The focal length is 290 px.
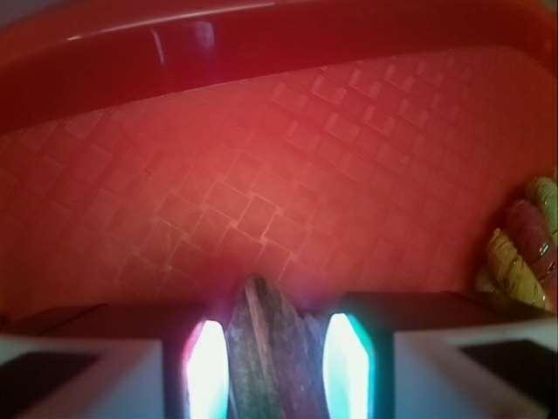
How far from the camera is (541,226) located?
8.7 centimetres

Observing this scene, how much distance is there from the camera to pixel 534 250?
85mm

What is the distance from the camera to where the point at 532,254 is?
0.085m

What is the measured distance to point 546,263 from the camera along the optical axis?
0.082 m

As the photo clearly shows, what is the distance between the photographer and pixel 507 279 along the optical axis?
8.5cm

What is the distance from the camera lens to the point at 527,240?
0.287 feet

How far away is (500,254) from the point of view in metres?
0.089
